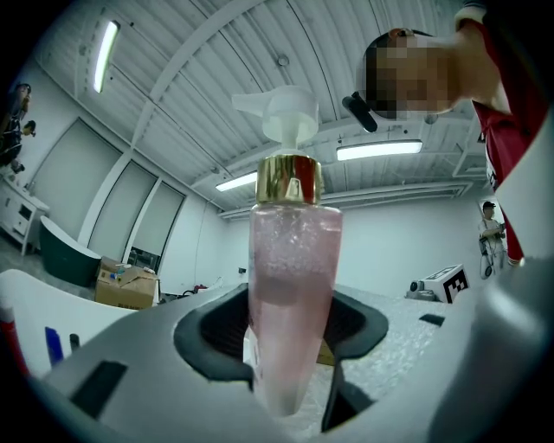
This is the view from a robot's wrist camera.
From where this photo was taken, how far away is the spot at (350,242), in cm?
Somewhere near 241 cm.
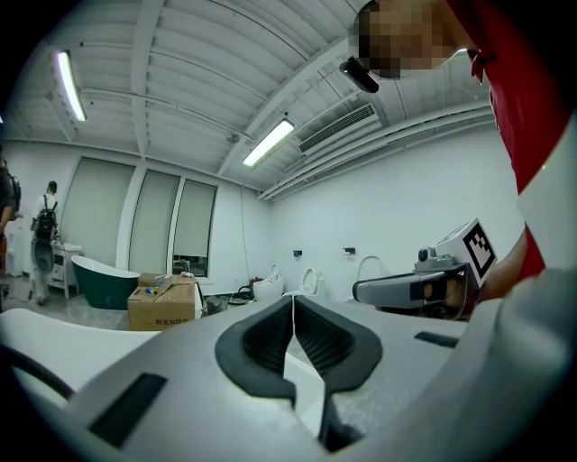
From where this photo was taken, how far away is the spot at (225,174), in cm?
Somewhere near 295 cm.
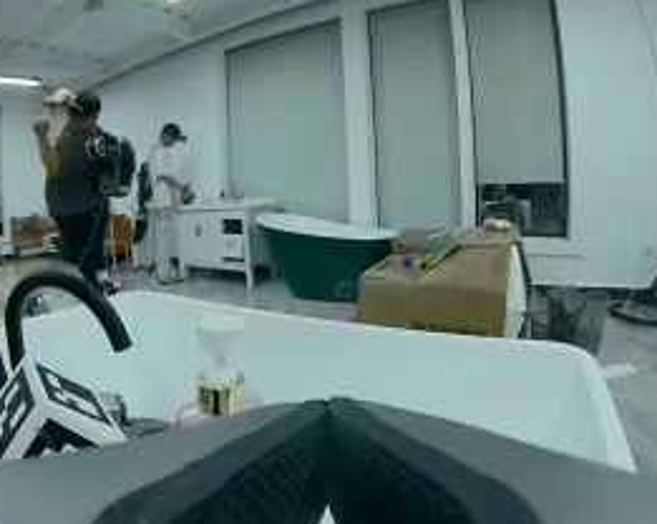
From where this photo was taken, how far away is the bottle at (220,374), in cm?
Somewhere near 29 cm.
